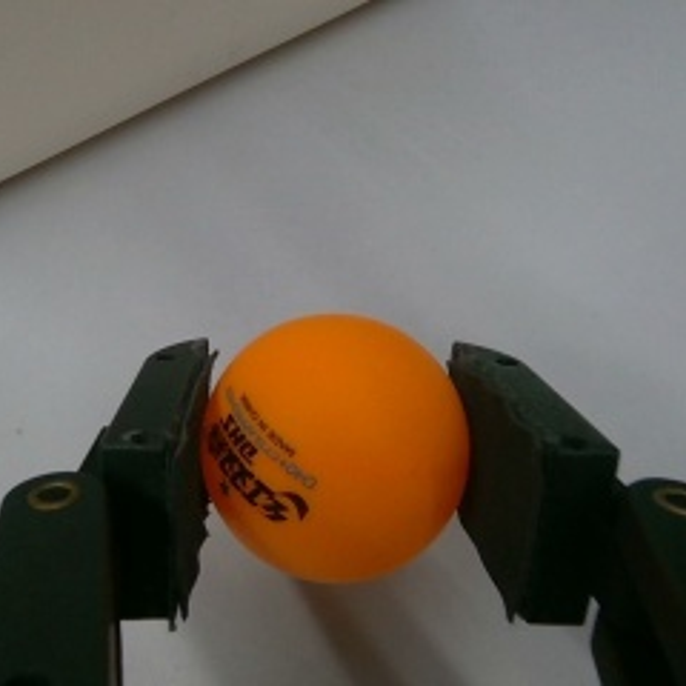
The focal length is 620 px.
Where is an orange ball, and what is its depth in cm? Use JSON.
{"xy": [338, 435], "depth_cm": 6.9}
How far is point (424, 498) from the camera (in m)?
0.071
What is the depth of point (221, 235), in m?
0.172
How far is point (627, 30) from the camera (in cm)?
20.9
